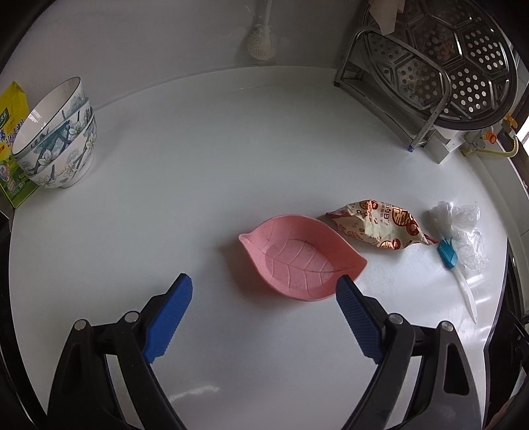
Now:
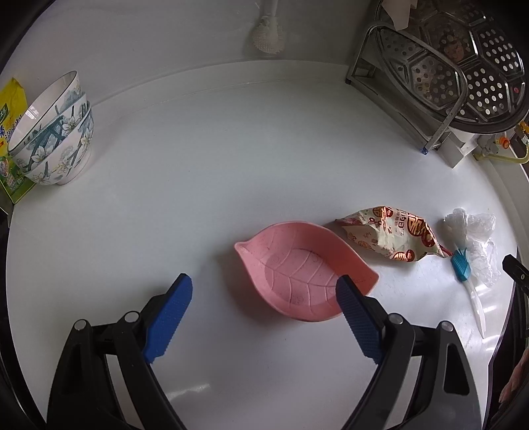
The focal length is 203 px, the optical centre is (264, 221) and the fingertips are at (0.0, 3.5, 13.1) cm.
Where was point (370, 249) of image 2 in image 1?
[359, 238]
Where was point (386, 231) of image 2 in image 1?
[372, 221]
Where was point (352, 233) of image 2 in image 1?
[342, 224]
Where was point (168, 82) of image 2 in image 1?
[167, 88]
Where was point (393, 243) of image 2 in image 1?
[379, 232]
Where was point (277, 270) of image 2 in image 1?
[276, 258]
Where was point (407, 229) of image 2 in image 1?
[392, 219]
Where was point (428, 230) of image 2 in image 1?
[412, 220]
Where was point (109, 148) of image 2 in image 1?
[112, 152]
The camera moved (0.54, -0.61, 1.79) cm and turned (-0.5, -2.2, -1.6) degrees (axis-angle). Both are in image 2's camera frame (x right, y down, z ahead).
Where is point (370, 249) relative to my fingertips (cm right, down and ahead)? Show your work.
Match in image 1: (359, 238)
Lens distortion: too large to triangulate
Estimated depth ≈ 14.4 cm
Right of the camera ≈ 8.4 cm
Down from the camera ≈ 2.2 cm
Offset = (right, down, depth) − fingertips = (8.4, 2.2, 14.4) − (0.0, 3.5, 13.1) = (8.4, -1.3, 1.3) cm
Between the fingers? no
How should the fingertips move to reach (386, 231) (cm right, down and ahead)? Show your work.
Match in image 1: (372, 221)
Lens distortion: too large to triangulate
Estimated depth ≈ 13.8 cm
Right of the camera ≈ 9.6 cm
Down from the camera ≈ 0.8 cm
Offset = (right, down, depth) − fingertips = (9.6, 0.8, 13.8) − (0.0, 3.5, 13.1) = (9.6, -2.7, 0.7) cm
Between the fingers? no
